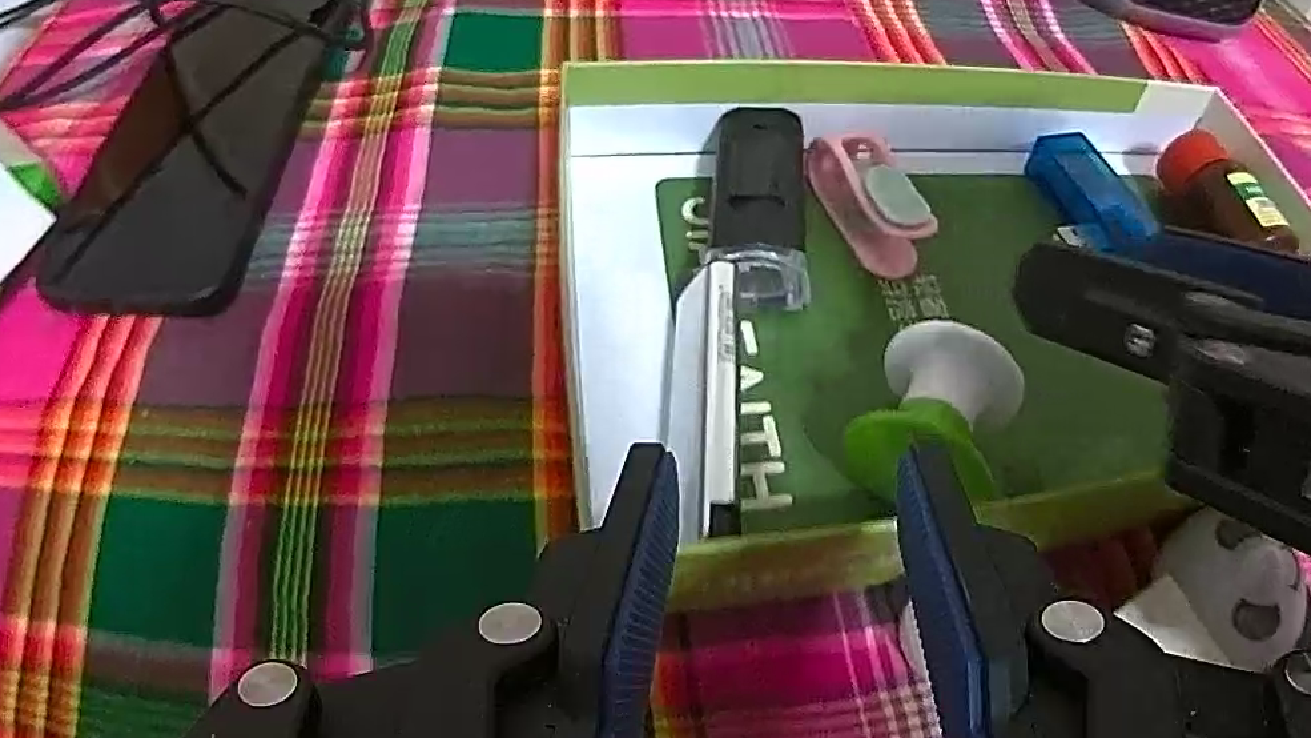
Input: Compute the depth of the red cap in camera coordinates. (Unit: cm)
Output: 25.7
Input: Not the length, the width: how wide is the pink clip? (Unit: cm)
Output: 2.5
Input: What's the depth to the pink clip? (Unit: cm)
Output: 22.4
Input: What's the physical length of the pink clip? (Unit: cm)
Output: 4.4
